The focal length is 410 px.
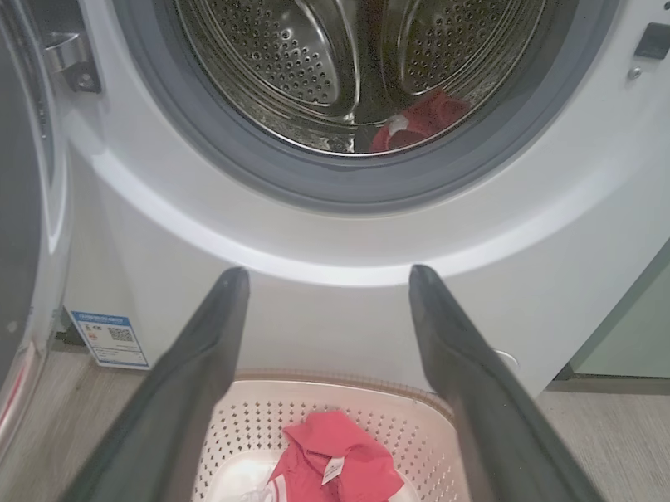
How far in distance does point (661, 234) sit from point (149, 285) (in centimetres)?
50.9

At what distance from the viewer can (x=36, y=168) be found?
0.190 meters

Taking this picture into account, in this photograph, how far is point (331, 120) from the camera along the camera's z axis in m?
0.412

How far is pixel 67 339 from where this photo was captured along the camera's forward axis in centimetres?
58.4

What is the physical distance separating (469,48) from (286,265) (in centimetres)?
26.2

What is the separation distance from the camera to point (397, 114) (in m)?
0.410

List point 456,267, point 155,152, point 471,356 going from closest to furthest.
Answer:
point 471,356 → point 155,152 → point 456,267

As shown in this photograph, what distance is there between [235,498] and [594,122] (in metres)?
0.541

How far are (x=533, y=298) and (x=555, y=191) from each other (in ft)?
0.415

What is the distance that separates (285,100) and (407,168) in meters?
0.136

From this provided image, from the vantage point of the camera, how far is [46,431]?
0.529 m

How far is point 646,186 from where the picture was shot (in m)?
0.331

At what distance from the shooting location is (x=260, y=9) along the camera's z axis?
0.356m

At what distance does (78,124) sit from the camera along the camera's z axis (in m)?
0.337

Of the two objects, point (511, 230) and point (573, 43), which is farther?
point (511, 230)

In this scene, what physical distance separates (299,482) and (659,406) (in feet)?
1.903

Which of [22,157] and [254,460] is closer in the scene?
[22,157]

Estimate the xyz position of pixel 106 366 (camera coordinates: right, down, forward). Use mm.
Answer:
(-320, 162, 570)

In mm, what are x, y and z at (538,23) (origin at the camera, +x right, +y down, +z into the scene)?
(148, -166, 293)

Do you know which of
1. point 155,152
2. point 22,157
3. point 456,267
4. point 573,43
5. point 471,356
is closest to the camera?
point 471,356

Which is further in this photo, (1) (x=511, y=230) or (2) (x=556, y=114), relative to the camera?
(1) (x=511, y=230)

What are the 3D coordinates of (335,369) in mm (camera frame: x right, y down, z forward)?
(0, 156, 536)

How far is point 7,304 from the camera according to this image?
0.686 ft
